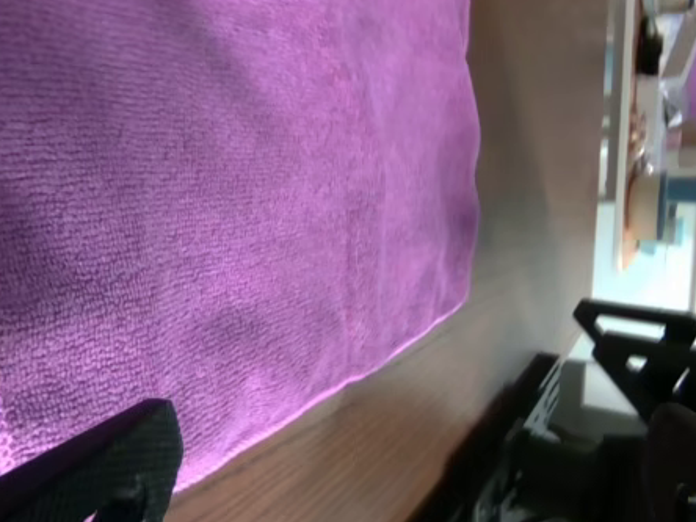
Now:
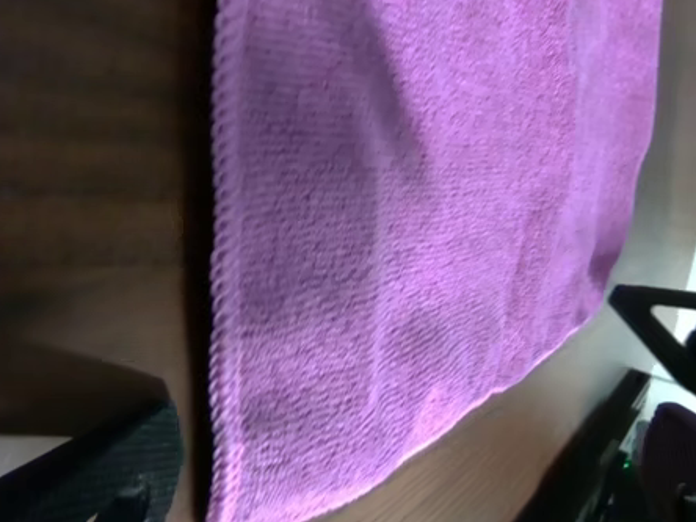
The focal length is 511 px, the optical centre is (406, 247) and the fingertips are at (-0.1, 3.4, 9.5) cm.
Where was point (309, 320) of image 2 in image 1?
[71, 318]
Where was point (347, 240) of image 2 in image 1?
[110, 248]
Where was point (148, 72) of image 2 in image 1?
out of view
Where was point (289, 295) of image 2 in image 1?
[44, 298]
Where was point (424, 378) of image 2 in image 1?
[235, 367]
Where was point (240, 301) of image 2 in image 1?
out of view
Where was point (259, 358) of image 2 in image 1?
[17, 355]
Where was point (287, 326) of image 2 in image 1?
[44, 325]
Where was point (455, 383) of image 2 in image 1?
[280, 371]
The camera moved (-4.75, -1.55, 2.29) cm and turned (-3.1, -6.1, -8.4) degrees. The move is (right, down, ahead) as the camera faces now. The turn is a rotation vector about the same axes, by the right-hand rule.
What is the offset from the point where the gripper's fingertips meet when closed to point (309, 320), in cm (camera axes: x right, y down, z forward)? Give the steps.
Match in image 1: (71, 318)
Lens distortion: small
Corrected for the turn = (71, 318) rotated by (3.1, 6.1, 8.4) degrees = (141, 244)
Disparity in x = 141 − 309 = -168 px
Pixels from centre = 141 − 406 = -265 px
Depth = (focal length × move right − pixels from centre × move ahead) / disparity = (511 × (-4.75) − (-265) × 2.29) / (-168) = (-2427.25 − (-606.85)) / (-168) = -1820.4 / (-168) = 10.8 cm
Right of the camera = (x − centre x) × depth / focal length = (309 − 406) × 10.8 / 511 = -2.1 cm
Down from the camera = (y − centre y) × depth / focal length = (320 − 247) × 10.8 / 511 = 1.5 cm
Offset = (right, down, depth) − fingertips = (-2.1, 1.5, 10.8) − (-0.1, 3.4, 9.5) = (-2.0, -1.9, 1.3) cm
If I closed now, would that point be between the fingertips? no
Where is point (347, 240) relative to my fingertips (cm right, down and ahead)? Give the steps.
Match in image 1: (110, 248)
Lens distortion: small
Corrected for the turn = (110, 248) rotated by (3.1, 6.1, 8.4) degrees = (182, 184)
Disparity in x = 182 − 347 = -165 px
Pixels from centre = 182 − 406 = -224 px
Depth = (focal length × move right − pixels from centre × move ahead) / disparity = (511 × (-4.75) − (-224) × 2.29) / (-165) = (-2427.25 − (-512.96)) / (-165) = -1914.29 / (-165) = 11.6 cm
Right of the camera = (x − centre x) × depth / focal length = (347 − 406) × 11.6 / 511 = -1.3 cm
Down from the camera = (y − centre y) × depth / focal length = (240 − 247) × 11.6 / 511 = -0.2 cm
Offset = (right, down, depth) − fingertips = (-1.3, -0.2, 11.6) − (-0.1, 3.4, 9.5) = (-1.2, -3.6, 2.1) cm
If I closed now, would that point be between the fingertips? no
